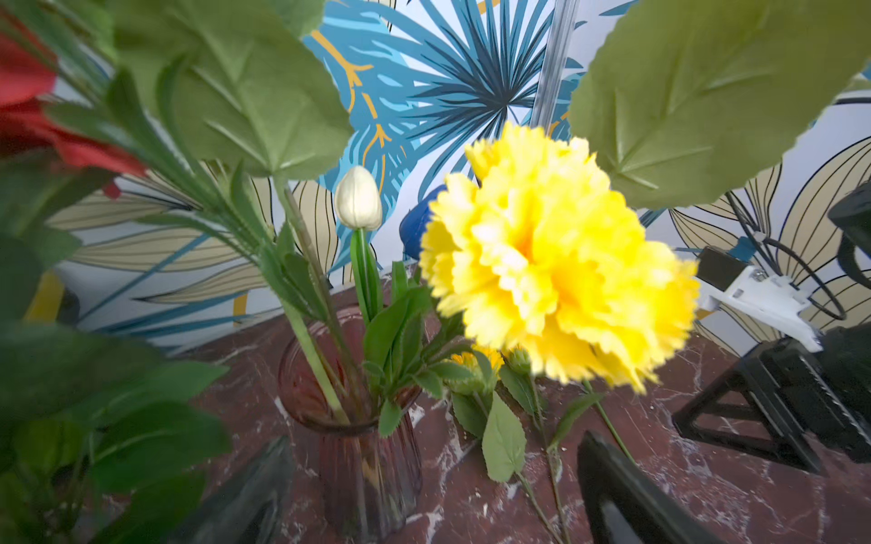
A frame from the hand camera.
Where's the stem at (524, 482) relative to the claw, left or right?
right
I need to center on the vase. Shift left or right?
left
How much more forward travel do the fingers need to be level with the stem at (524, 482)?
about 14.4 cm
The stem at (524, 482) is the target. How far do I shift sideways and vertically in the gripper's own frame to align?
10.2 cm right and 26.8 cm down
